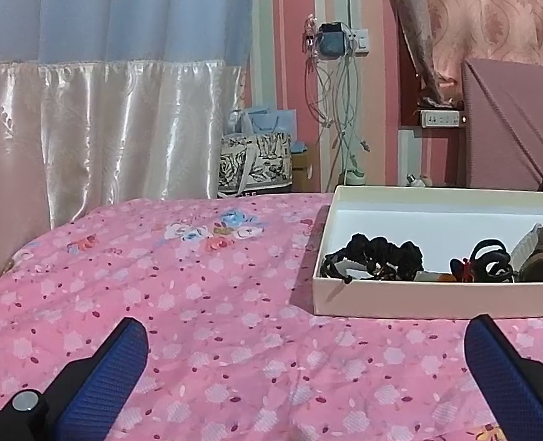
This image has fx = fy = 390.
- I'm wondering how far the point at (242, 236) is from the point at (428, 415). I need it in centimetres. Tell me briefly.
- Roughly 28.7 cm.
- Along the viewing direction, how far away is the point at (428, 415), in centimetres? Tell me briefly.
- 18.5 cm, roughly.
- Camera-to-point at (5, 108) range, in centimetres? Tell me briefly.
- 34.8 cm.
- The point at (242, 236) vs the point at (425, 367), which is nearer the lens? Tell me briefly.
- Should be the point at (425, 367).
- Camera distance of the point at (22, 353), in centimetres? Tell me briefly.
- It's about 23.2 cm away.
